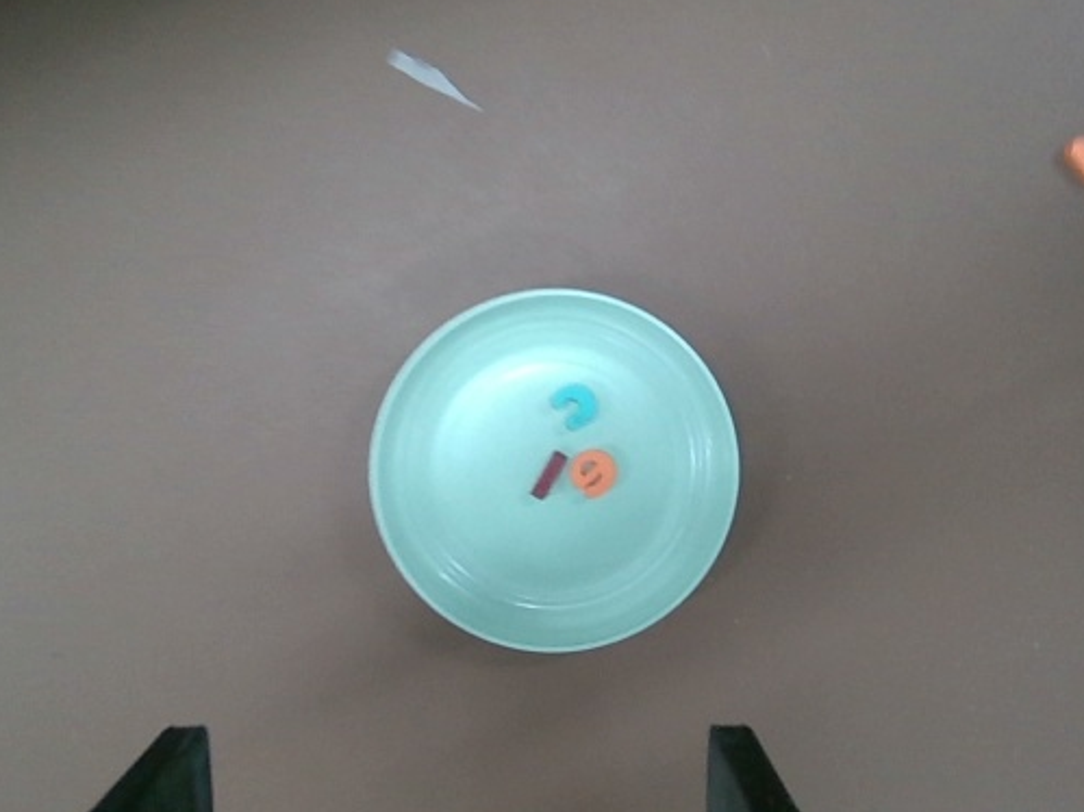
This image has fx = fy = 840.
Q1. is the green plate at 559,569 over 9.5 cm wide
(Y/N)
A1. Y

